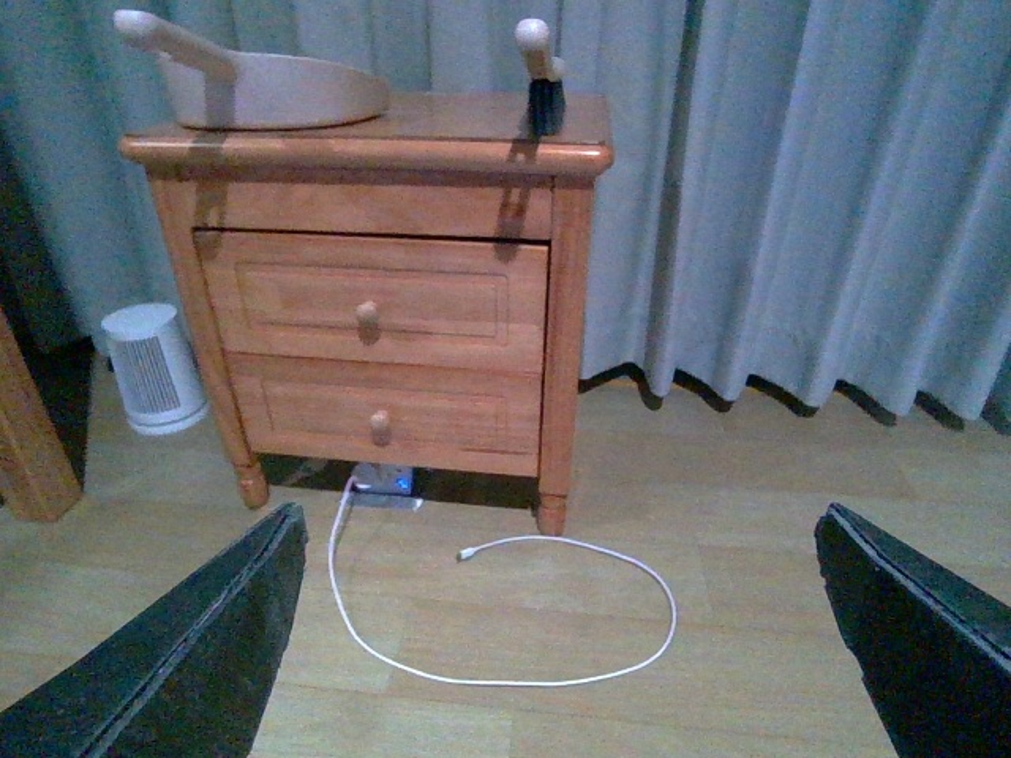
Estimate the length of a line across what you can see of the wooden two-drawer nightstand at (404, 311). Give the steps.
Physical size ≈ 44.5 cm
Endpoints: (183, 306), (581, 315)
Size in the image = √((581 - 183)² + (315 - 306)²) = 398 px
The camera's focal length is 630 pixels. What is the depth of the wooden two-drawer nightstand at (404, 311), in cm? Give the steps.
Depth = focal length · physical size / size in the image = 630 · 44.5 / 398 = 70.4 cm
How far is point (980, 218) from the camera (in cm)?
85.1
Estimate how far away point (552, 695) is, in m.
0.672
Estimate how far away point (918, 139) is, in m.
0.822
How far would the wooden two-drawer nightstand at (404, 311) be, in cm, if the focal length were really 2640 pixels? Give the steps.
Depth = focal length · physical size / size in the image = 2640 · 44.5 / 398 = 295.2 cm
